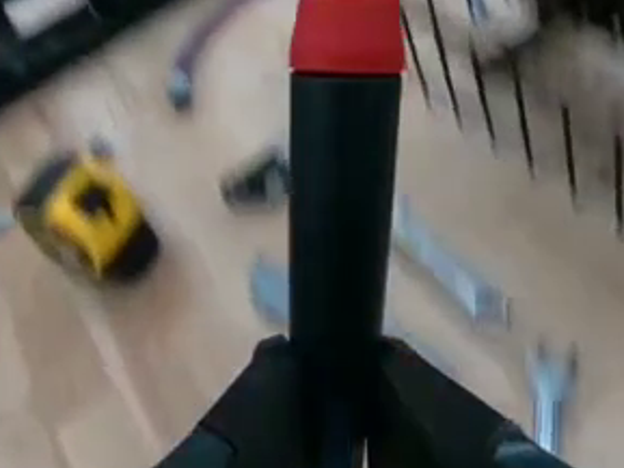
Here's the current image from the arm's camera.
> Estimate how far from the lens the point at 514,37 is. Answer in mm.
513
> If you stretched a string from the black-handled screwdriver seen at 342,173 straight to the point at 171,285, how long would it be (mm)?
381
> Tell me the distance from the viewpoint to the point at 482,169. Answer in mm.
449
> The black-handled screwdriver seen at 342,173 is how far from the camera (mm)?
86
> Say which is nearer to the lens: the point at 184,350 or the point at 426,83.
point at 184,350
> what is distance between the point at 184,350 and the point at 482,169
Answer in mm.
218
